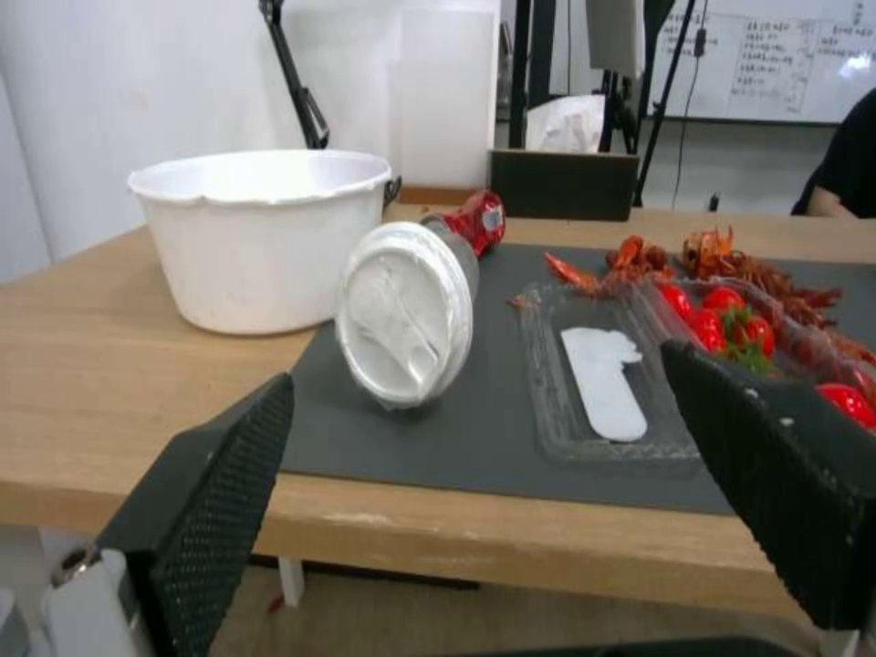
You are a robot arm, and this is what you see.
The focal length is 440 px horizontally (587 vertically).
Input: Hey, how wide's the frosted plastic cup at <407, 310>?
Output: About 8.3 cm.
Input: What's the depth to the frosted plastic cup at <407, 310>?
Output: About 26.3 cm.
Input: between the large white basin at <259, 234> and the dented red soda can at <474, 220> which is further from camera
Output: The dented red soda can.
